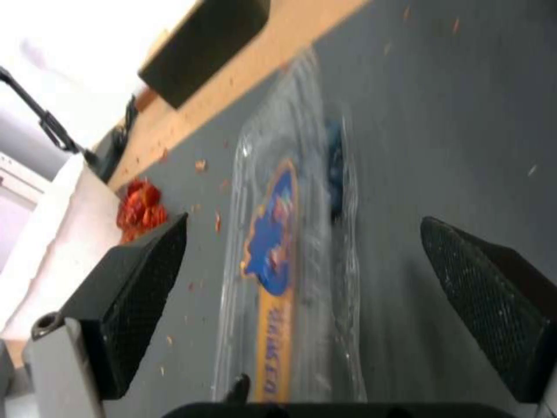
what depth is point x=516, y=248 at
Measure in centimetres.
14.0 cm
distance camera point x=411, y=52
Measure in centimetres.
23.1 cm
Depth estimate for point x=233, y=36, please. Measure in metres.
0.434 m
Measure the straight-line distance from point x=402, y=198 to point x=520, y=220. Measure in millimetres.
61 mm
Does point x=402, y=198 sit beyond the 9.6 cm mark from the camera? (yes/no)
Yes
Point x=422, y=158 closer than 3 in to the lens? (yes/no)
No
